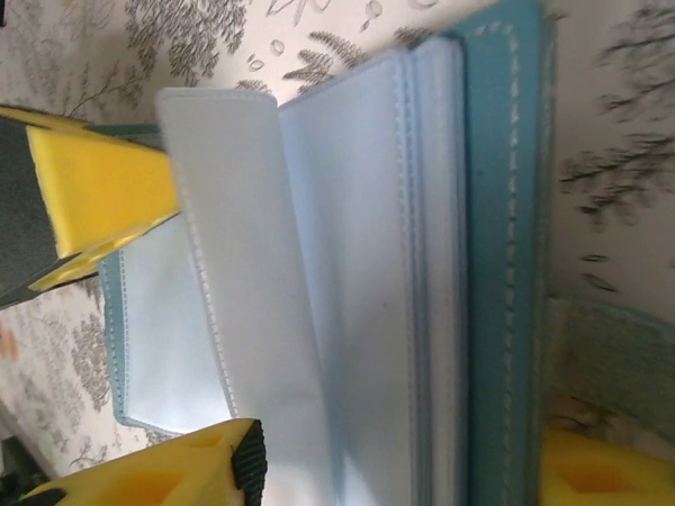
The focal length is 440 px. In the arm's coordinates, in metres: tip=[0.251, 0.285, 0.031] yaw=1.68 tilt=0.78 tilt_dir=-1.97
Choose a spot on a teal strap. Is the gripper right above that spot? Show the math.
Teal strap: at (615, 359)
Spot straight below the gripper: (372, 434)
Gap right in the image ≈ 0.042 m
Gap up in the image ≈ 0.019 m
Image right, in the arm's axes = (cos(yaw), sin(yaw)) = (cos(1.68), sin(1.68)) = (-0.109, 0.994)
Image up, in the arm's axes = (-sin(yaw), cos(yaw)) = (-0.994, -0.109)
Move = gap right × image right + gap up × image up = 0.042 × (-0.109, 0.994) + 0.019 × (-0.994, -0.109) = (-0.023, 0.040) m
New position = tip + move = (0.251, 0.285) + (-0.023, 0.040) = (0.228, 0.325) m
Length of the move = √((-0.023)² + 0.040²) = 0.046 m
Lined up (within 0.02 m)? 0.046 ≥ 0.02, so no
